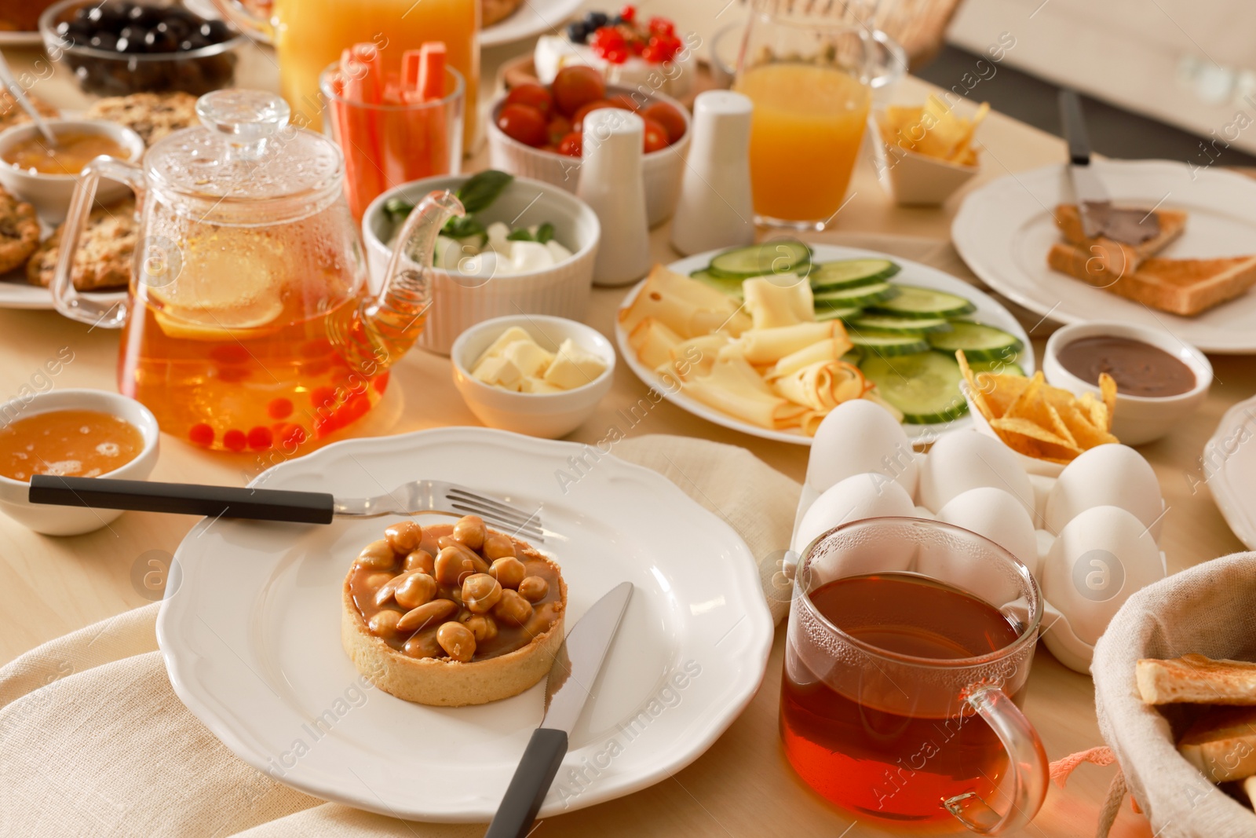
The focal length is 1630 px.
Query: How broad is the tartlet with caramelized nuts, in inches?
Result: 3.5 in
Query: How long is the fork from one end to the other, in inches?
Result: 9.0 in
Query: Tell me how long the white plate near (464, 754) is, end to end. (in inches)
Result: 10.1 in
